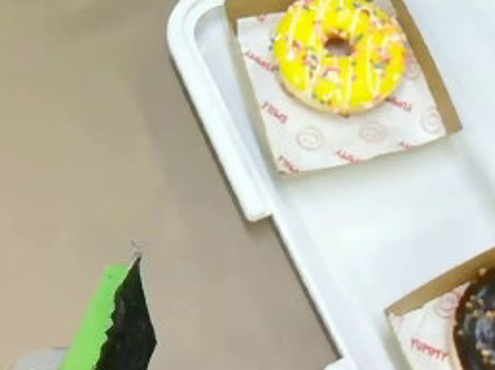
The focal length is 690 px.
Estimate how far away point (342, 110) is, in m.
0.462
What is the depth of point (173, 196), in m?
0.440
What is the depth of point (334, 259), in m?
0.423
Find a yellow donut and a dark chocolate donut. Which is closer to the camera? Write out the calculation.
Yellow donut: at (340, 50), depth ≈ 48.0 cm
Dark chocolate donut: at (494, 301), depth ≈ 38.6 cm
Comparison: 38.6 < 48.0
Closer: dark chocolate donut
